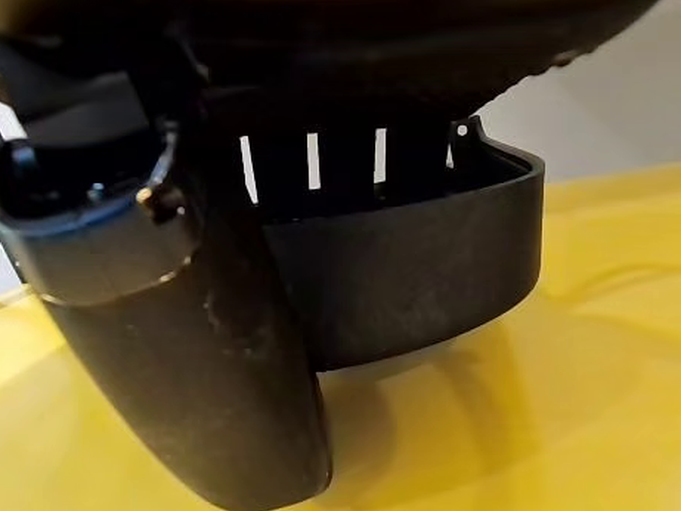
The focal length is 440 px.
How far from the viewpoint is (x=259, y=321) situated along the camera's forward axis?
62 millimetres

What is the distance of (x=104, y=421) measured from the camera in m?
0.161

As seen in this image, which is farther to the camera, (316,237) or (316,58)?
(316,237)

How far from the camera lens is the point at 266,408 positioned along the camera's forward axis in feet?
0.213

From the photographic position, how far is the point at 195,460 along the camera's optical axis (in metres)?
0.066

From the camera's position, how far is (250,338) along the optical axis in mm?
61

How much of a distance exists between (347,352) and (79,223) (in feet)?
0.173

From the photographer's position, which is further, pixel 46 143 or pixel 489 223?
pixel 489 223

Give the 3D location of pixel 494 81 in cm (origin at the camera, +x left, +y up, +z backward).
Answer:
(-2.1, 2.4, -6.7)

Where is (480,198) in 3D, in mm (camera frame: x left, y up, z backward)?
(-25, 10, -86)

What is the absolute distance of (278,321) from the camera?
0.216ft

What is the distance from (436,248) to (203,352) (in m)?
0.047

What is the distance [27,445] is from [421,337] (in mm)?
162

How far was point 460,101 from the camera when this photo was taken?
0.239 feet

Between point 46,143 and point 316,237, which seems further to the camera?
point 316,237

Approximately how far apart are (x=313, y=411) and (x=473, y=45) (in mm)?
58

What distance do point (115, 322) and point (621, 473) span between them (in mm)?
115

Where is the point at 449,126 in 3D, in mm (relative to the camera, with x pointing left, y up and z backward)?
(-25, 30, -109)

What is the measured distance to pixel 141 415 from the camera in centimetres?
6.3

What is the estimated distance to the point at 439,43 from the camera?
57mm
